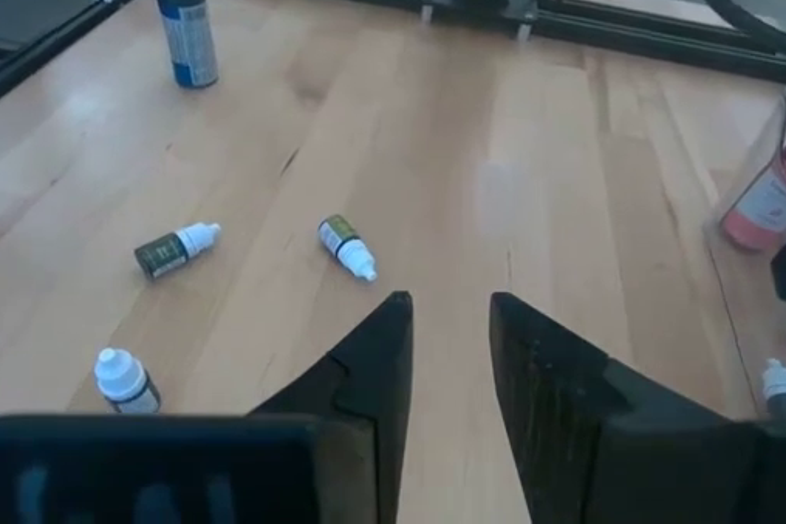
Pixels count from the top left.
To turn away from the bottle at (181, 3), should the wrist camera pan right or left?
right
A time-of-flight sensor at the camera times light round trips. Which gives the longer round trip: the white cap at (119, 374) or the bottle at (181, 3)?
the bottle
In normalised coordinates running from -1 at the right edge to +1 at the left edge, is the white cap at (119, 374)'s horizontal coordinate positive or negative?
positive
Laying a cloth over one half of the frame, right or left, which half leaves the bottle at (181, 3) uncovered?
right
